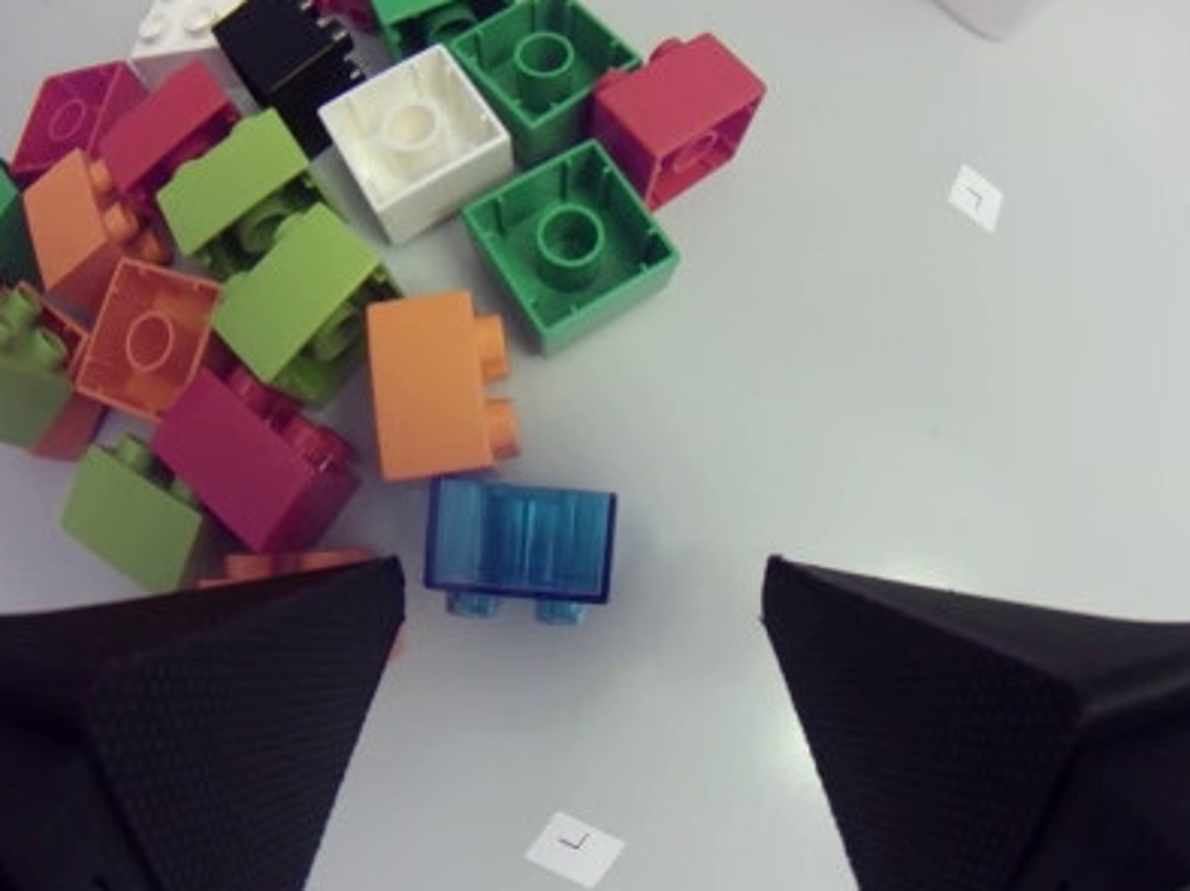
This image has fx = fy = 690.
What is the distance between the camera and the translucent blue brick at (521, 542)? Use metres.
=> The depth is 0.113 m.
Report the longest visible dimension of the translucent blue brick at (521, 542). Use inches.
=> That's around 1.2 in.
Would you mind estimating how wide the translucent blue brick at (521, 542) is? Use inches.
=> About 0.7 in, judging by the image.
